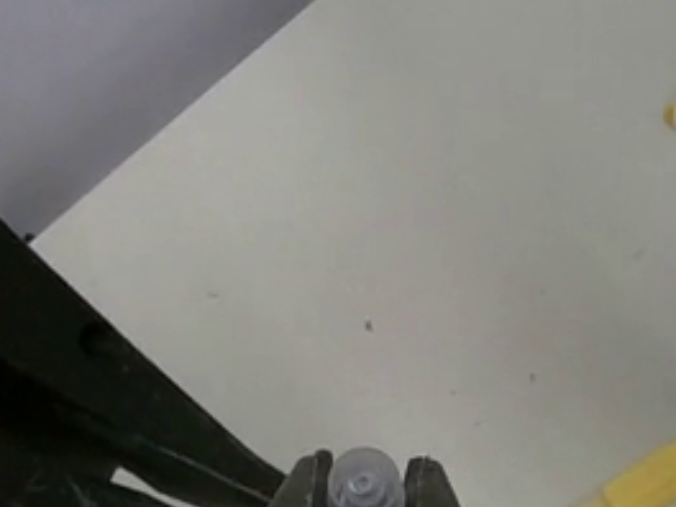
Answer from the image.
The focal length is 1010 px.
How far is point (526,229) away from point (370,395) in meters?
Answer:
Roughly 0.123 m.
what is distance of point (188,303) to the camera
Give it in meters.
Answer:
Roughly 0.642 m.
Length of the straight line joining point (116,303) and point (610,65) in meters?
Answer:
Roughly 0.346 m.
